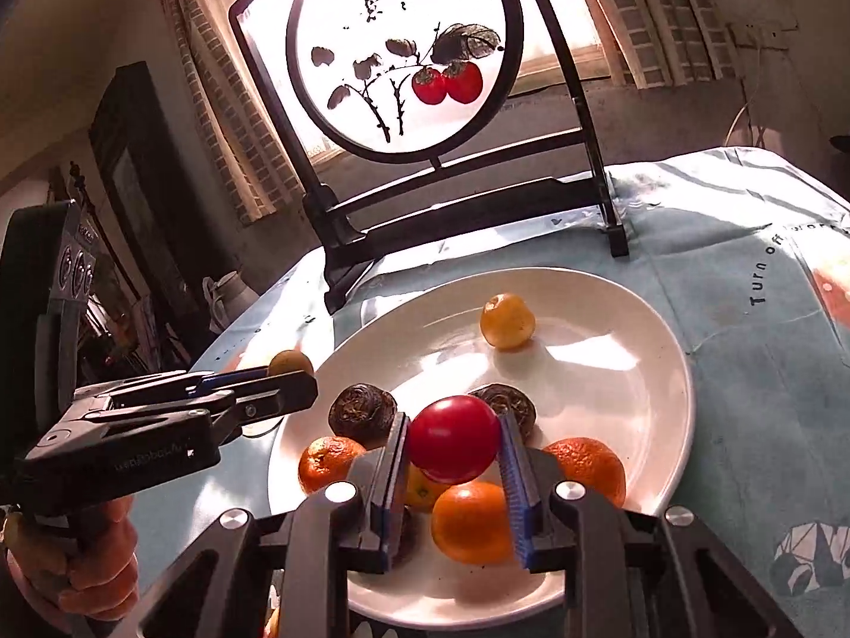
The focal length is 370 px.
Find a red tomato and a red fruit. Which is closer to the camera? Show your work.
Red tomato: at (453, 440), depth ≈ 10.5 cm
Red fruit: at (426, 82), depth ≈ 31.6 cm
Comparison: 10.5 < 31.6
Closer: red tomato
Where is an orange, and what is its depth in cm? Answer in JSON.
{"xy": [588, 461], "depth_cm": 13.0}
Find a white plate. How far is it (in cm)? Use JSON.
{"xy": [602, 369], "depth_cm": 21.1}
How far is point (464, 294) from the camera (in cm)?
30.1
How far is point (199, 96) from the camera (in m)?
0.771
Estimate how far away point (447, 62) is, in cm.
29.2
